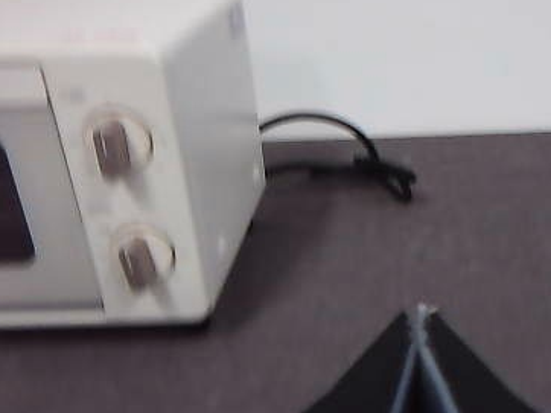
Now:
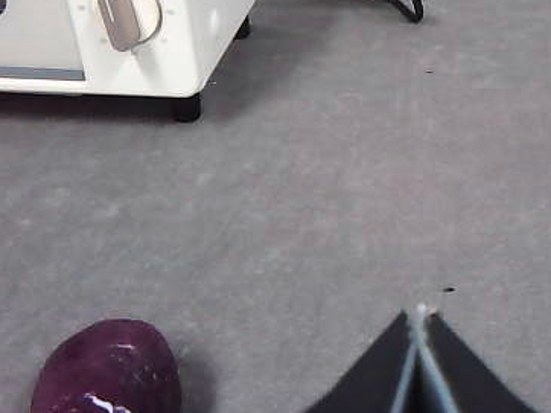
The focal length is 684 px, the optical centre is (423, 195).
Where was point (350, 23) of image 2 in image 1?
[346, 208]
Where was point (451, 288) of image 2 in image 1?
out of view
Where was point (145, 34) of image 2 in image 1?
[160, 276]
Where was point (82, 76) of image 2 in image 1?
[102, 308]
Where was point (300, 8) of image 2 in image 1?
[299, 194]
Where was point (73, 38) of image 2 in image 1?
[94, 278]
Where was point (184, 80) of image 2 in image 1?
[196, 307]
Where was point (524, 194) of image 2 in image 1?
hidden
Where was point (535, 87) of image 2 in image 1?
[517, 270]
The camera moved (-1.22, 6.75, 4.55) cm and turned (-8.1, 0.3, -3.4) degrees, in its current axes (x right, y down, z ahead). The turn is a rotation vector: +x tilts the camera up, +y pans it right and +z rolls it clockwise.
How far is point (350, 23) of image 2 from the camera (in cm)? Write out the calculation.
In image 1: (346, 208)
Lens distortion: small
With the camera's turn undone = (346, 208) rotated by (8.1, -0.3, 3.4) degrees = (344, 106)
Shift in y = 106 - 23 = 83 px
Pixels from centre = 106 - 195 = -89 px
Depth = (focal length * move down - pixels from centre * move ahead) / shift = (684 * 6.75 - (-89) * 4.55) / 83 = (4617 - (-404.95)) / 83 = 5021.95 / 83 = 60.5 cm
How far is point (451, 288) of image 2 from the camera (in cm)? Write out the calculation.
In image 1: out of view, so can't triangulate
Depth by eye ~ 32.4 cm
